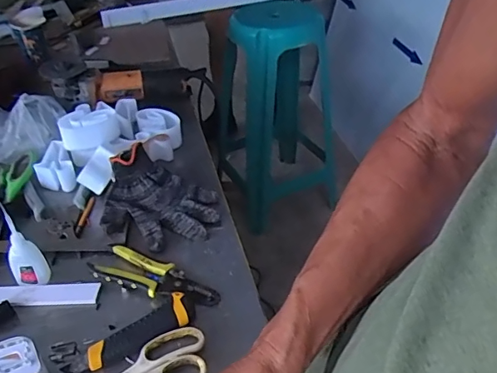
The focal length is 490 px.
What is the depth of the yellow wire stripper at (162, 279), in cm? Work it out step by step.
Edges: (89, 262), (207, 305)
True size ≈ 16.0 cm
Apparent size = √((207 − 89)² + (305 − 262)²) = 126 px
Depth = focal length × true size / apparent size = 490 × 16.0 / 126 = 62.2 cm
